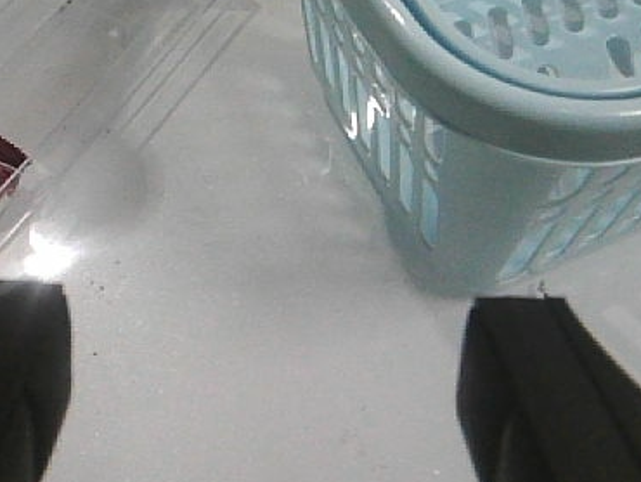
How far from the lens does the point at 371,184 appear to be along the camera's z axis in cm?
42.6

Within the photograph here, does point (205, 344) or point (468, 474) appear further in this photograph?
point (205, 344)

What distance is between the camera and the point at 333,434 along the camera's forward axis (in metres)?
0.370

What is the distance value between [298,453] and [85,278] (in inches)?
5.10

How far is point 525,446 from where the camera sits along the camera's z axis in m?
0.090

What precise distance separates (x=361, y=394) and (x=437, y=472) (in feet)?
0.142

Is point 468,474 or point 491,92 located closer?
point 491,92

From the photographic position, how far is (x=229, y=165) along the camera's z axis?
1.420ft

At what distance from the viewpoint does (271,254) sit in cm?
40.9

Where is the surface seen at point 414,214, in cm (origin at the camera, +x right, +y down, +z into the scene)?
(4.1, -1.2, 37.6)

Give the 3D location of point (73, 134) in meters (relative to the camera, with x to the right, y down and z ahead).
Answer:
(-0.131, -0.056, 0.442)

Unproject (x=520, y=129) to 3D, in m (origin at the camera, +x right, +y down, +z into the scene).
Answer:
(0.052, -0.029, 0.223)

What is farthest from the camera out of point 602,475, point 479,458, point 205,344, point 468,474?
point 205,344

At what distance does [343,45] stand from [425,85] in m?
0.134

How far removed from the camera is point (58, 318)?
10.8cm

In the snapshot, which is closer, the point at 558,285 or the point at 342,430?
the point at 342,430

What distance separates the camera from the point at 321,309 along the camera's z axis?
15.58 inches

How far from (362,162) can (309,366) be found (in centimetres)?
10.6

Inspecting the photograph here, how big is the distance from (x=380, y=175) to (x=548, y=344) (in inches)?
12.03

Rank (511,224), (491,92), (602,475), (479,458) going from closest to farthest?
(602,475)
(479,458)
(491,92)
(511,224)

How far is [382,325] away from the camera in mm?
392

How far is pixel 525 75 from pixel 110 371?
0.782 ft

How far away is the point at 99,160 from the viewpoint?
0.435 meters
